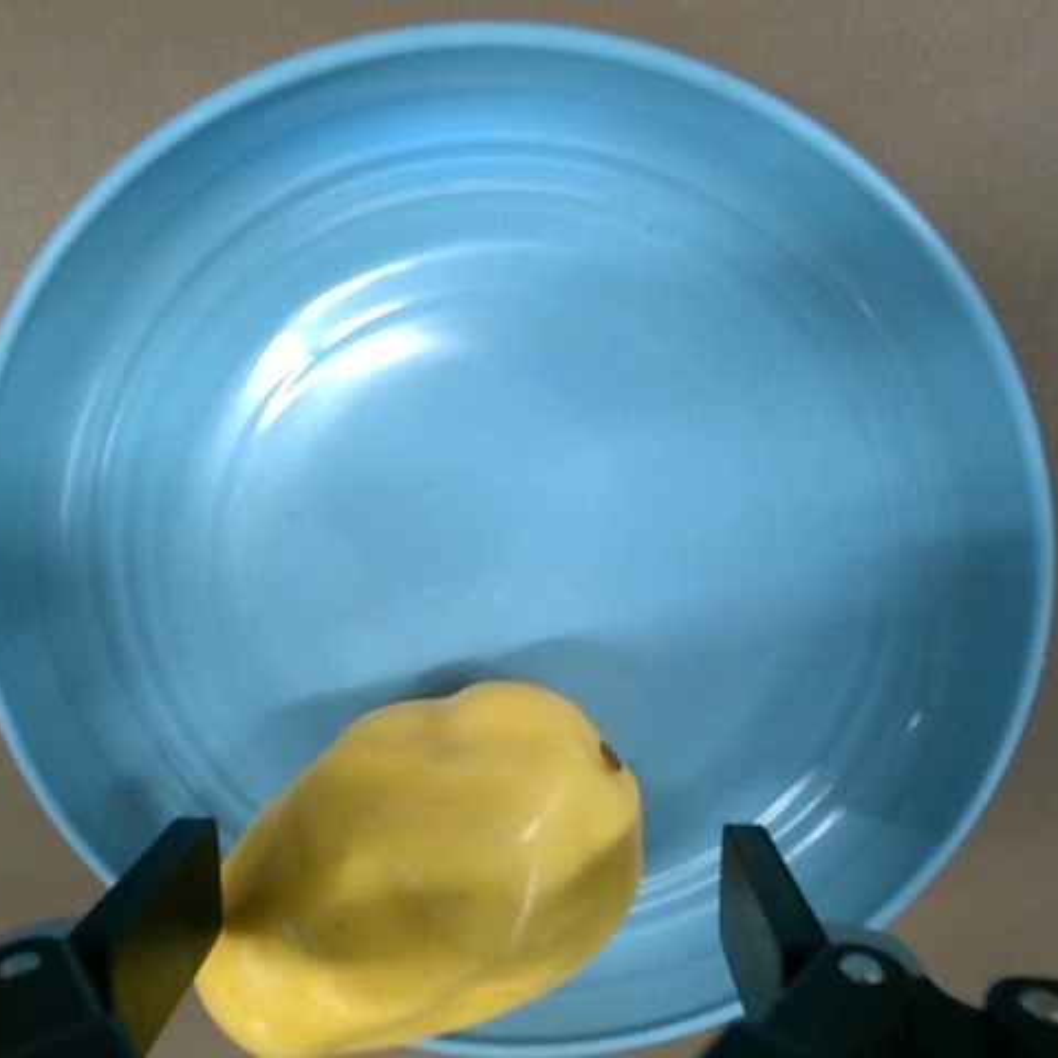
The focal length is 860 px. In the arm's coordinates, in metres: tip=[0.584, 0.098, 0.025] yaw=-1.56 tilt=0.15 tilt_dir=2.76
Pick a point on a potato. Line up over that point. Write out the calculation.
Potato: pixel (430, 865)
Where the gripper would land: (478, 842)
Gap right in the picture: about -0.004 m
Gap up in the picture: about 0.015 m, after correcting for the viewing angle (in raw pixels, the point is below the landing spot)
Picture right, in the arm's axes = (cos(yaw), sin(yaw)) = (cos(-1.56), sin(-1.56)) = (0.011, -1.000)
Picture up, in the arm's axes = (-sin(yaw), cos(yaw)) = (1.000, 0.011)
Move = gap right * picture right + gap up * picture up = -0.004 * (0.011, -1.000) + 0.015 * (1.000, 0.011) = (0.015, 0.004) m
New position = tip + move = (0.584, 0.098) + (0.015, 0.004) = (0.599, 0.102) m
Distance to move = sqrt(0.015^2 + 0.004^2) = 0.016 m
Lined up before moving (within 0.02 m)? 0.016 < 0.02, so yes
